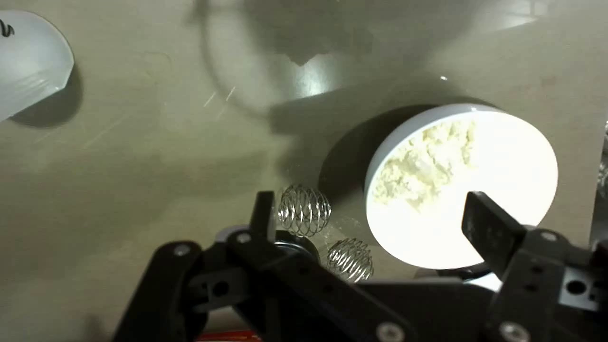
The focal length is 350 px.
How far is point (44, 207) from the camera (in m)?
0.39
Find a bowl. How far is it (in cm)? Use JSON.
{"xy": [421, 236], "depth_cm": 33.9}
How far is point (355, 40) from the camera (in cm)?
30.9
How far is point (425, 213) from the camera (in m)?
0.32
